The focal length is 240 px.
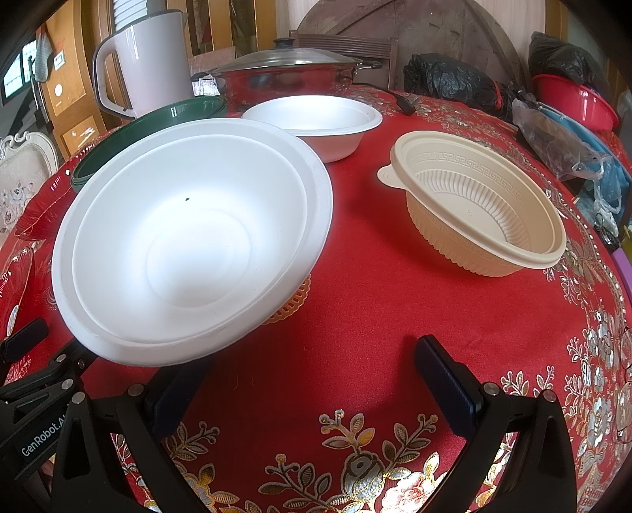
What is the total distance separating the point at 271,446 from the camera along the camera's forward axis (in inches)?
3.37

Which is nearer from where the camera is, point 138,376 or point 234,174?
point 138,376

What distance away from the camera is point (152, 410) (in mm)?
55

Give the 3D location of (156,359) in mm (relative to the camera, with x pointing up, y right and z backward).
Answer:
(-29, -50, -62)

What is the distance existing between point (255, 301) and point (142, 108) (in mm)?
474

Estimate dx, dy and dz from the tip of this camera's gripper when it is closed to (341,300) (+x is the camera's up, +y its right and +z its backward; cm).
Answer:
(1.9, 1.4, -0.1)

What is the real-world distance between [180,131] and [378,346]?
0.178 metres

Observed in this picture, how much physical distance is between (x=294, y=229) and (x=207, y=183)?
0.083 metres

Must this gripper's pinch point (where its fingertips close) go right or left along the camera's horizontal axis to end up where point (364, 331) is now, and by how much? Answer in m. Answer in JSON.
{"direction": "right", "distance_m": 0.025}

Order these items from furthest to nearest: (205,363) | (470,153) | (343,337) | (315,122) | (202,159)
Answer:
(315,122)
(470,153)
(202,159)
(343,337)
(205,363)

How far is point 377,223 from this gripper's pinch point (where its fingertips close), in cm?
8.8

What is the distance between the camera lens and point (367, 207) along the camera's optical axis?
17.4 cm

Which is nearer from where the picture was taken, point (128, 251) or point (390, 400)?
point (390, 400)

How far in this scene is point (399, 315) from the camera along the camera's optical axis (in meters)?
0.124

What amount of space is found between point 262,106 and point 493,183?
24.0cm

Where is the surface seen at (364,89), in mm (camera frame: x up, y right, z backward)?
(391, 113, -422)

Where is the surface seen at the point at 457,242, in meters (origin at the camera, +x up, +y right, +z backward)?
(0.014, 0.075, -0.111)

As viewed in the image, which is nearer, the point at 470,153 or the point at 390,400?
the point at 390,400

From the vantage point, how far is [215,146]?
5.40 inches

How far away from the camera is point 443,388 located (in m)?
0.078

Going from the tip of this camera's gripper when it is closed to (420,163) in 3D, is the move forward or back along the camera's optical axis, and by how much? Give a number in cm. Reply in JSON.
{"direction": "forward", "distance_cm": 3.6}

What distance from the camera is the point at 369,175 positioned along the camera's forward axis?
20.2 centimetres

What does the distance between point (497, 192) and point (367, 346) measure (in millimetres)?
182

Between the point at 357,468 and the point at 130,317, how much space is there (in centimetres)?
12.8

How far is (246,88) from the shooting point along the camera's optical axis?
271mm

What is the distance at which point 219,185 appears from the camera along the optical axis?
0.150 m

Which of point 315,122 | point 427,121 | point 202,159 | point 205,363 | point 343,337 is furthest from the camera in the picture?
point 427,121
